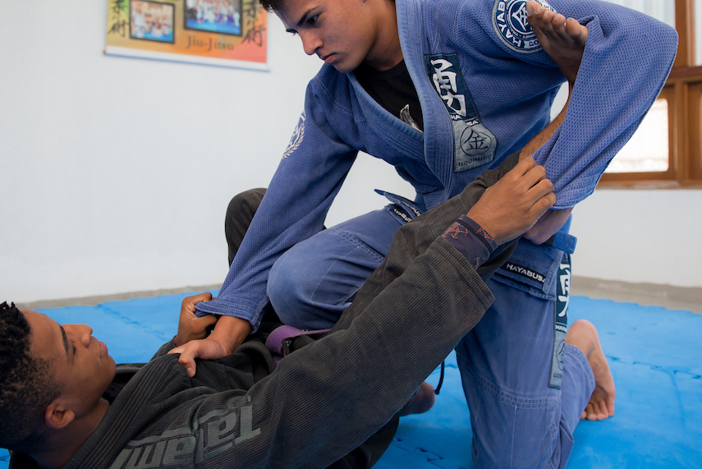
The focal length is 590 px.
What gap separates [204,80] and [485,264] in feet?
11.2

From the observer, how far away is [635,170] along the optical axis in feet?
13.2

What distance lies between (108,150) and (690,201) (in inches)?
142

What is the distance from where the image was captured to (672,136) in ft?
12.4

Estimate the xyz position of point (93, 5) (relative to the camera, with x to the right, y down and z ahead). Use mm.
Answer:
(-1614, -1434, 3621)

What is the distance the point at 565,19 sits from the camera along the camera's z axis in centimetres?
116

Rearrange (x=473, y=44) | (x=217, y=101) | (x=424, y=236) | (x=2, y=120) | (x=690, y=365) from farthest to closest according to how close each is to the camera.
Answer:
(x=217, y=101), (x=2, y=120), (x=690, y=365), (x=473, y=44), (x=424, y=236)

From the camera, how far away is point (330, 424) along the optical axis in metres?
0.91

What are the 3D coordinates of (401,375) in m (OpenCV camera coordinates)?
(0.08, 0.21, 0.90)

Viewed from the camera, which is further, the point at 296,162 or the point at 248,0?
the point at 248,0

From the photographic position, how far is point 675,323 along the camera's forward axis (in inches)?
118

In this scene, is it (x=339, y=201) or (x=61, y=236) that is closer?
(x=61, y=236)

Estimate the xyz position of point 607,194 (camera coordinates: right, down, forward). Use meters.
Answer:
(1.75, -0.28, 4.06)

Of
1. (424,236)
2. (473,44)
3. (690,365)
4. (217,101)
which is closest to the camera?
(424,236)

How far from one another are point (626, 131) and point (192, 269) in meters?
3.36

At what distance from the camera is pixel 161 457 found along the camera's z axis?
0.96 meters

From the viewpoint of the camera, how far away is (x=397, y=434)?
1.62 metres

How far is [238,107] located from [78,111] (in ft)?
3.45

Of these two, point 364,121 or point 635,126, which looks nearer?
point 635,126

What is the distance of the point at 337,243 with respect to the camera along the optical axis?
61.2 inches

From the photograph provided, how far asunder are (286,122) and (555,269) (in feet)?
10.7

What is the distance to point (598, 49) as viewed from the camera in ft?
3.71

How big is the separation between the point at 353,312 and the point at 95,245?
3136mm
